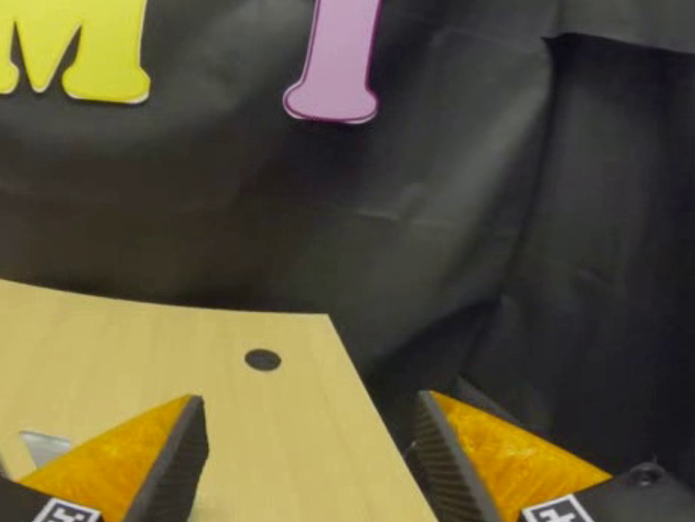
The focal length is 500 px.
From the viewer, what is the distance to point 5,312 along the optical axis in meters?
0.629

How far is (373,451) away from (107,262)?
556 mm

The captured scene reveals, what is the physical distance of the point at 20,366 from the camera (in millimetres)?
534

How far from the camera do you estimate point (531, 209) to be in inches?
39.44

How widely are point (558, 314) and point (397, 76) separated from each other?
64.3 cm

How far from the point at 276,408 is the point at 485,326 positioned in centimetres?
64.3

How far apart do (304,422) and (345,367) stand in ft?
0.535

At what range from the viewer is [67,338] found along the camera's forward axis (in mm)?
630

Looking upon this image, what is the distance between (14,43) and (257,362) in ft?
2.314

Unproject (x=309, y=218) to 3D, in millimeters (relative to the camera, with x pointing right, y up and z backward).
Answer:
(-65, 82, -821)

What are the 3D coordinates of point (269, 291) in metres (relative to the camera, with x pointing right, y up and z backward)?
(-0.139, -0.064, -0.864)

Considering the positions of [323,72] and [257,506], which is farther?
[323,72]

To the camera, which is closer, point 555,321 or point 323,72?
point 323,72

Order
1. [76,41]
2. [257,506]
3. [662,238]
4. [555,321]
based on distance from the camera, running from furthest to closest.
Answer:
[555,321]
[662,238]
[76,41]
[257,506]

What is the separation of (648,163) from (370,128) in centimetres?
52.8

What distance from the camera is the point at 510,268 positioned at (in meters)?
1.056

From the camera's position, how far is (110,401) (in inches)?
21.27

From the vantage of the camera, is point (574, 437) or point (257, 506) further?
point (574, 437)

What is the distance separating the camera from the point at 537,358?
1012 millimetres

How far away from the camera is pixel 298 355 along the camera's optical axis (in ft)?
2.474

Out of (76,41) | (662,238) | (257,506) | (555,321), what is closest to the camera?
(257,506)

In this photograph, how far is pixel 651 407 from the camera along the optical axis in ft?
2.519

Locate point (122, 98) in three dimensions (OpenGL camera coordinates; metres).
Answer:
(-0.348, 0.276, -0.644)
